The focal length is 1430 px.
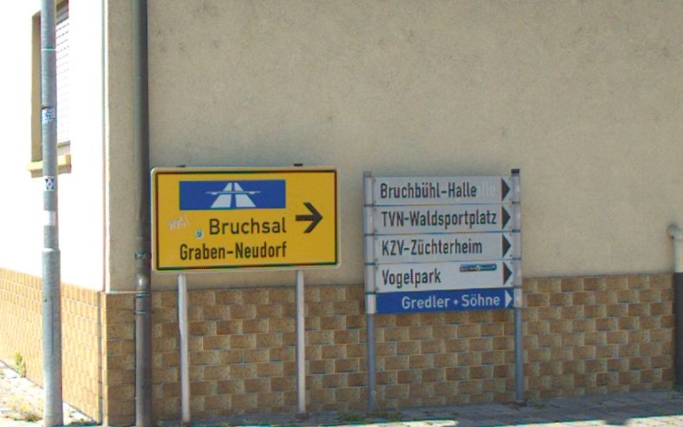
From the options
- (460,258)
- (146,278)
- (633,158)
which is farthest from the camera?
(633,158)

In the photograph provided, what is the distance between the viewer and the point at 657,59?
38.6ft

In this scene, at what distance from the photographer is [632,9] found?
11712 millimetres

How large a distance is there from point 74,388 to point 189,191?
218cm

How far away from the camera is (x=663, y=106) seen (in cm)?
1179

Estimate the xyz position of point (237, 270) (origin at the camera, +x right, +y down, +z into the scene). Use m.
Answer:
(-0.74, 0.38, 10.14)

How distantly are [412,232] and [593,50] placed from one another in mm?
2176

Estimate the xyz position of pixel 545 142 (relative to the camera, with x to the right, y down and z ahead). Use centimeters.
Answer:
(160, -53, 1139)

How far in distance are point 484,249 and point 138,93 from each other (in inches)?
115

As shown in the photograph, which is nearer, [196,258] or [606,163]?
[196,258]

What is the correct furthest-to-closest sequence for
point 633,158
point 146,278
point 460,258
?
point 633,158 > point 460,258 > point 146,278

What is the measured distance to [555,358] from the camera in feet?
37.3

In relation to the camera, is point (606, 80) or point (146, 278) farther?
point (606, 80)

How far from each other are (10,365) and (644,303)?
6.20 m

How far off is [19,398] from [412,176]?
3.31 m

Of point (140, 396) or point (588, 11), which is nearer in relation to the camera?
point (140, 396)

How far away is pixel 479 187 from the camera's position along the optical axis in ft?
36.2

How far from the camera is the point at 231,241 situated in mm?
10092

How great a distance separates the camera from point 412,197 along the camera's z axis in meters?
10.8

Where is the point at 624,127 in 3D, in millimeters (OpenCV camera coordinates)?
(2252, -657, 11647)

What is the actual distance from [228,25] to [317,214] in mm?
1456

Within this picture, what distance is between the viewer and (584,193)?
11.5m

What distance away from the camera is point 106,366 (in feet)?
32.9
